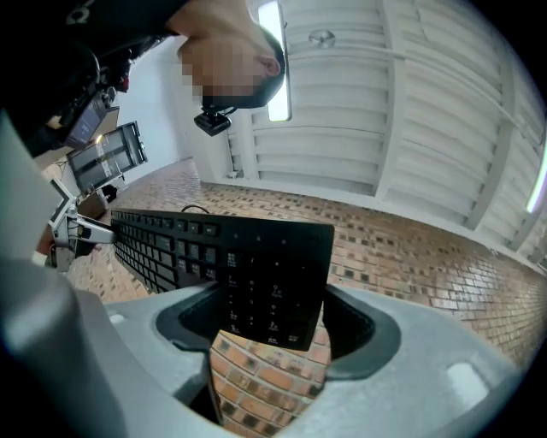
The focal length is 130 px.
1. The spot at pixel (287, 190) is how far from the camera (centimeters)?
129.0
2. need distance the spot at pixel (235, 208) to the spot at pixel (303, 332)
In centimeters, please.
105.2
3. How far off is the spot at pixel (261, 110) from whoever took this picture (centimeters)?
126.3
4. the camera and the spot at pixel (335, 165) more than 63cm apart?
Yep.
